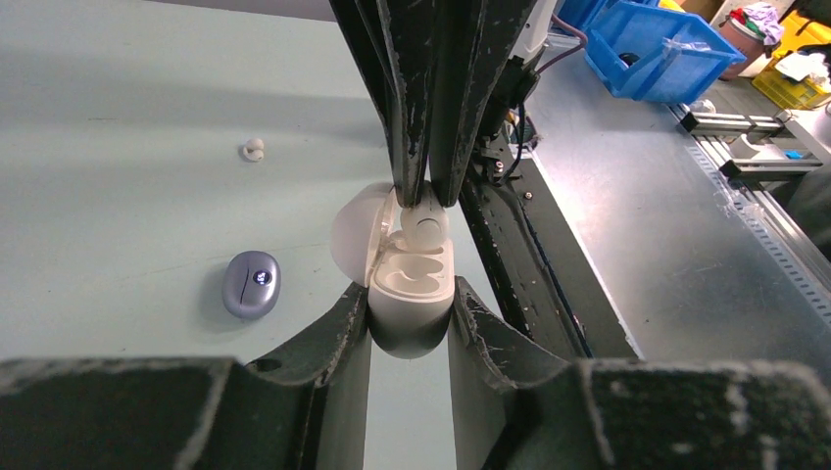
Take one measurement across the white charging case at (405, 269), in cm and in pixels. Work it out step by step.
Actual span: about 4.2 cm
Edge pixels: (355, 197), (439, 317)
Span in the image = sqrt((439 - 355)^2 + (317 - 197)^2) = 146 px
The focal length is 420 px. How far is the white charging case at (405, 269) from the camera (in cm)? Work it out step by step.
Distance from the camera = focal length * actual span / span in the image = 420 * 4.2 / 146 = 12.1 cm
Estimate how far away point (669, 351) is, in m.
0.476
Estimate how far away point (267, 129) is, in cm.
51.0
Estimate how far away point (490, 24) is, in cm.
10.1
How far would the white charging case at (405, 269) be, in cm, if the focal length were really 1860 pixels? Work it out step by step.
Distance from the camera = focal length * actual span / span in the image = 1860 * 4.2 / 146 = 53.5 cm
